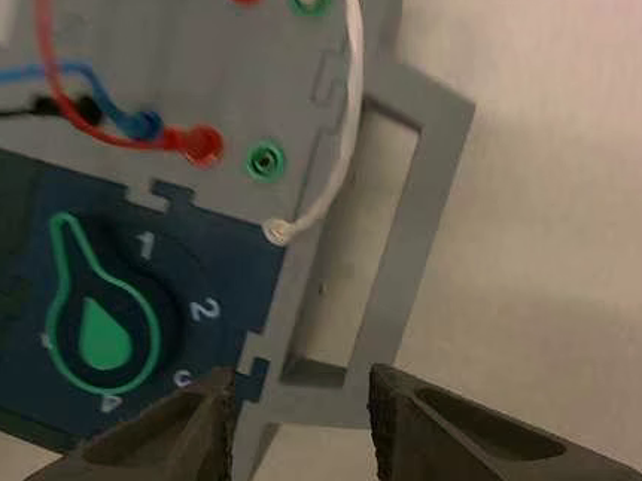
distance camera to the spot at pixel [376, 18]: 21.4 centimetres
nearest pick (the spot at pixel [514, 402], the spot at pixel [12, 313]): the spot at pixel [12, 313]
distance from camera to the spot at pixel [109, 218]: 23.0 centimetres
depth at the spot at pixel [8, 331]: 23.7 centimetres
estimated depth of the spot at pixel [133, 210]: 22.8 centimetres
